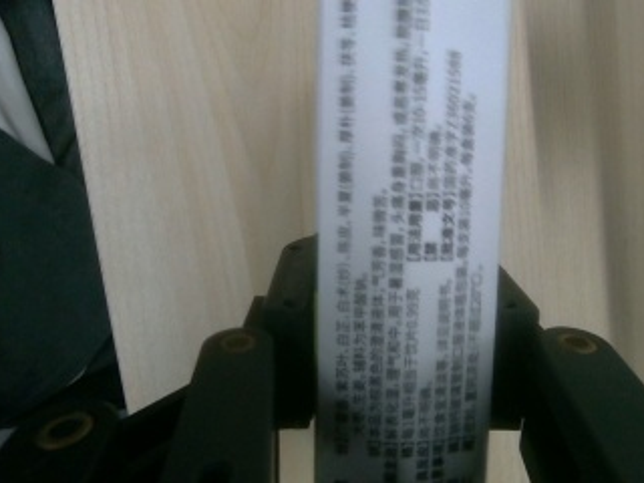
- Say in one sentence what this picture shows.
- A black gripper holds a white box printed with Chinese text above a light wood-grain surface.
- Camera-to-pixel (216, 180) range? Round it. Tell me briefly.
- Roughly 16 cm.
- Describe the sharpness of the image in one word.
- Blurry
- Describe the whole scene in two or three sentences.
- A long white box covered in lines of dark Chinese print is held upright in the frame between the black jaws of a gripper. Behind it is a pale surface with a wood grain. Dark fabric-like material is visible along the left edge.
